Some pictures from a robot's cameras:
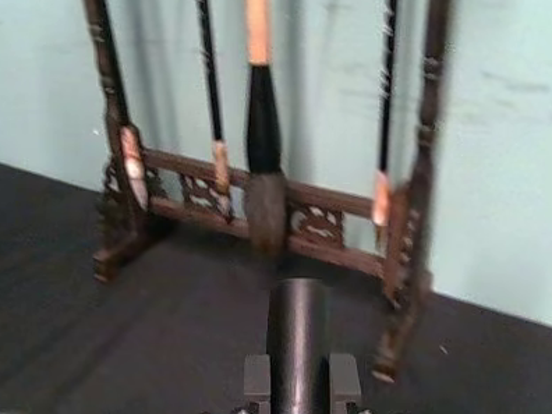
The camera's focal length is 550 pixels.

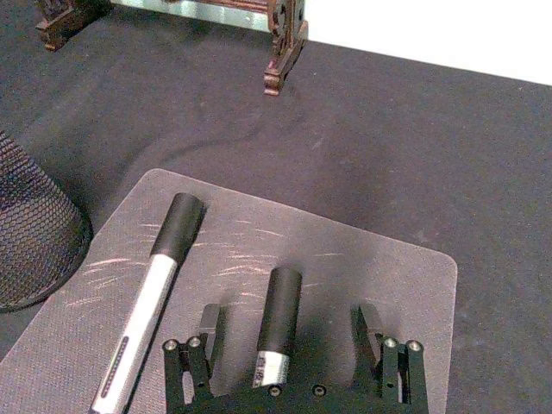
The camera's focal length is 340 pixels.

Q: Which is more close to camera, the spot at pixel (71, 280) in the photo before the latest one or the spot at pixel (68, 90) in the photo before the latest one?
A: the spot at pixel (71, 280) in the photo before the latest one
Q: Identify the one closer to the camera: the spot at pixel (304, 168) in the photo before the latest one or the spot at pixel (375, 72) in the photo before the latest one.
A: the spot at pixel (375, 72) in the photo before the latest one
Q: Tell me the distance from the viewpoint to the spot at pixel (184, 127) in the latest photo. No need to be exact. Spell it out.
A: twenty-nine centimetres
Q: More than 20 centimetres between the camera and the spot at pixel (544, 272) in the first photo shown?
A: yes
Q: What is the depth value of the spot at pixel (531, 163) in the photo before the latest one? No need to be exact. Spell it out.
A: thirty-five centimetres
